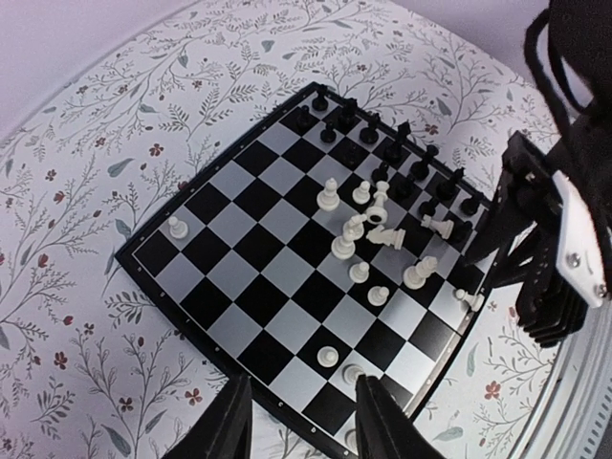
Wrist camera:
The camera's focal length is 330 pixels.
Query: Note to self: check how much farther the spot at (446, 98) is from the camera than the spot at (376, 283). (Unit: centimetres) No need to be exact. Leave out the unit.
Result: 12
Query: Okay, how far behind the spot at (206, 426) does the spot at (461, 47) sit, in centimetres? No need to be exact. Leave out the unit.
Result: 38
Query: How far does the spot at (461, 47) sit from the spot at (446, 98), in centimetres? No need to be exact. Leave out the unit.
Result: 16
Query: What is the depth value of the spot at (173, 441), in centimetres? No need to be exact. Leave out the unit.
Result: 21
